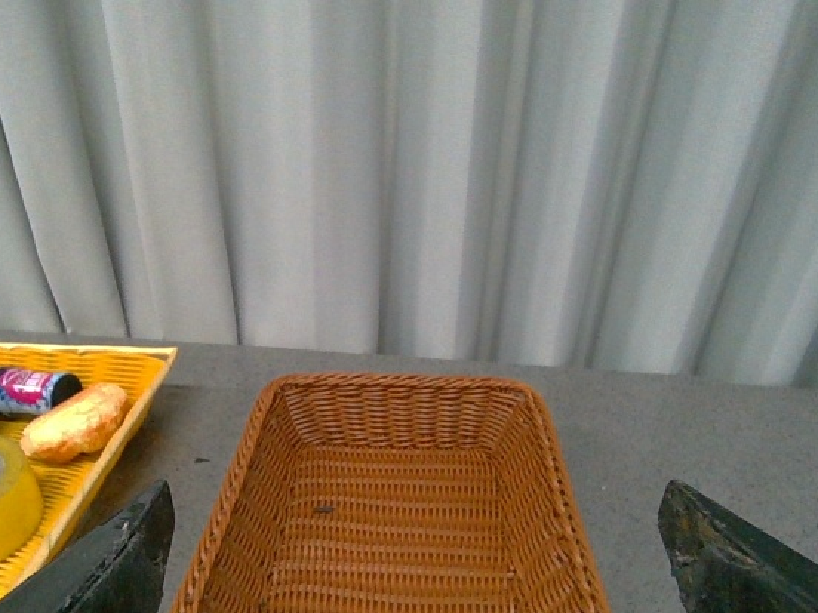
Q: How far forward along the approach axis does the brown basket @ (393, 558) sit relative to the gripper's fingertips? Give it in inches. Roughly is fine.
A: I'd say 9 inches.
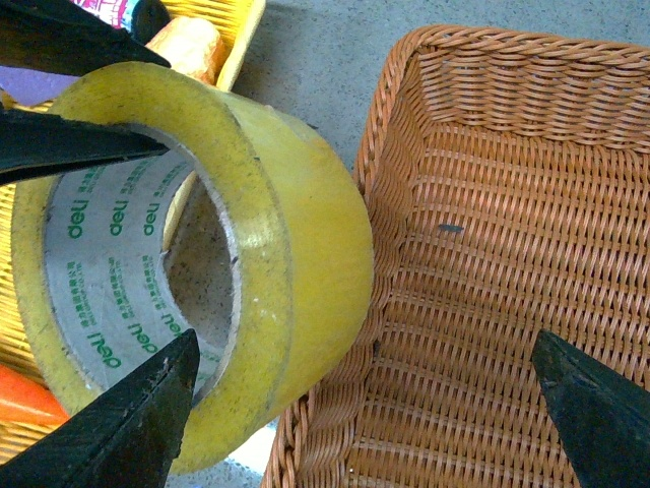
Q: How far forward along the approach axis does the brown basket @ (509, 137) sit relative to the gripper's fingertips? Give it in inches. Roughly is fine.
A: I'd say 8 inches.
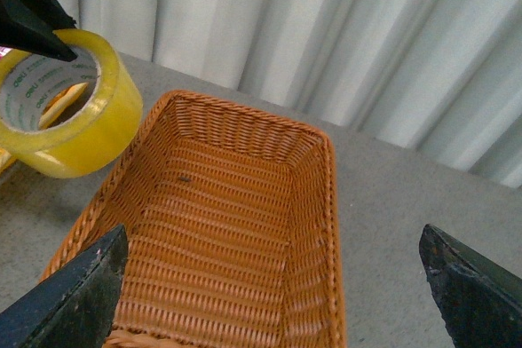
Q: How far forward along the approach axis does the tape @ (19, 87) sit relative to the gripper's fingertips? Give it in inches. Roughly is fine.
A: I'd say 8 inches.
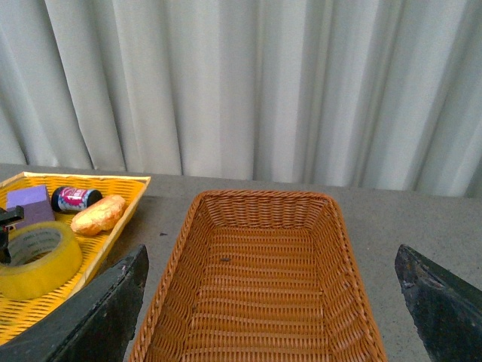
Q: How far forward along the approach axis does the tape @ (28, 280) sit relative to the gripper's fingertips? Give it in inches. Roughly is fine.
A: I'd say 8 inches.
